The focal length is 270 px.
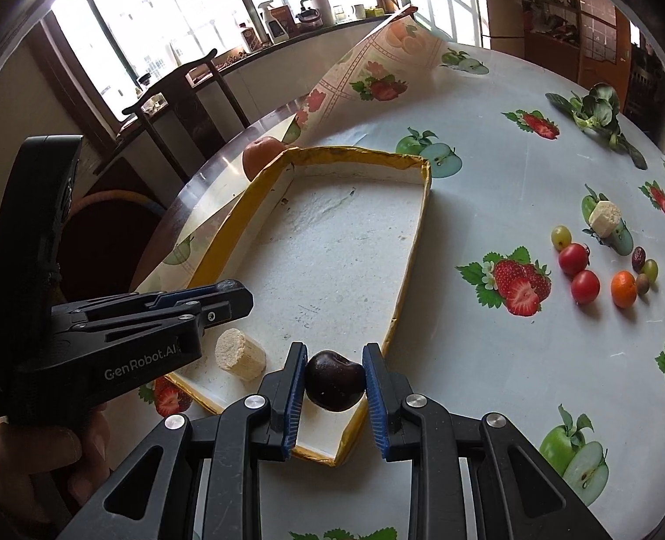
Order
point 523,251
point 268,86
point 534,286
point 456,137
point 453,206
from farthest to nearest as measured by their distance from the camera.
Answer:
point 268,86, point 456,137, point 453,206, point 523,251, point 534,286

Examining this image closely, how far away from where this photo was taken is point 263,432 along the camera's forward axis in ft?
0.215

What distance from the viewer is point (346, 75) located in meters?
0.365

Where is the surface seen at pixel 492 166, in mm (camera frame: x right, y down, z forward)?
(192, -127, 266)

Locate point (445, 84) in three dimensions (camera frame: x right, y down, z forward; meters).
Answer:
(0.183, -0.307, 0.336)

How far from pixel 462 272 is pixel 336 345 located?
128mm

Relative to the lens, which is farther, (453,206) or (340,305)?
(453,206)

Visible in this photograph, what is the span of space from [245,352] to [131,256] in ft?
4.140

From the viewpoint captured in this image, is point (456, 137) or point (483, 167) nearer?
point (483, 167)

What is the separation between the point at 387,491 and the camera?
0.450ft

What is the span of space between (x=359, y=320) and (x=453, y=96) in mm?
366

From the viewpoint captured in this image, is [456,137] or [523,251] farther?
[456,137]

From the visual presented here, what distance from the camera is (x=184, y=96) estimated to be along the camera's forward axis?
0.805 meters

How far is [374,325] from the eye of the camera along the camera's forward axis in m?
0.213

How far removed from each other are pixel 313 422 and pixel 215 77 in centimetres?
123.8

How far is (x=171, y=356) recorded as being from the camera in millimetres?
85

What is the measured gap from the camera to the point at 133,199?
0.936m

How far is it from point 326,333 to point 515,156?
30.7cm

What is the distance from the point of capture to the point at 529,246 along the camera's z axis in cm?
21.4

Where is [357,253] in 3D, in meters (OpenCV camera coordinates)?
(0.024, -0.016, 0.259)

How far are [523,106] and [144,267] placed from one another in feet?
2.326

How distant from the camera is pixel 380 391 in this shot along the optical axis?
8.0cm

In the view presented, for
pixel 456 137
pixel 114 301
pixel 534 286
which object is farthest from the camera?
pixel 456 137
